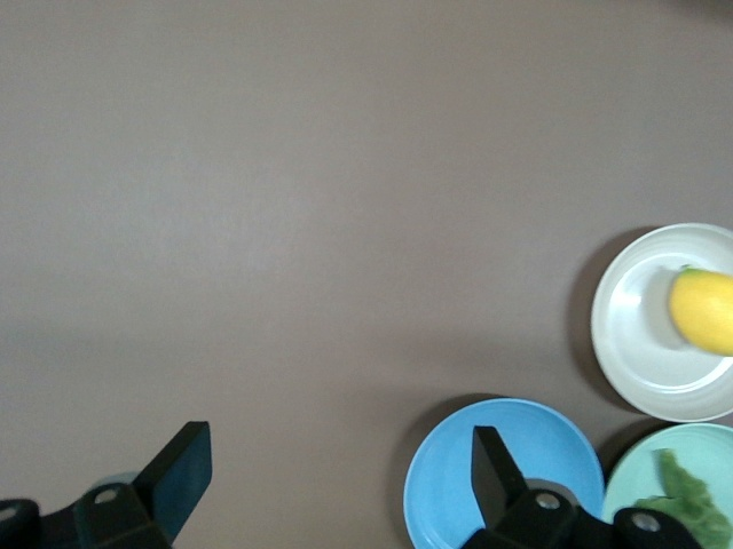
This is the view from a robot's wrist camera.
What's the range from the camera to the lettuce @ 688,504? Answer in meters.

0.442 m

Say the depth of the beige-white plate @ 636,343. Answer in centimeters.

45.1 cm

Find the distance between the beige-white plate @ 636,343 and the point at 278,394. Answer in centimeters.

36.8 cm

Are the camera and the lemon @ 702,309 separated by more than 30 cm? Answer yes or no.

yes

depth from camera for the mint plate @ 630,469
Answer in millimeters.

442 mm

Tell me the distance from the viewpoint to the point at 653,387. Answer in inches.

17.7 in

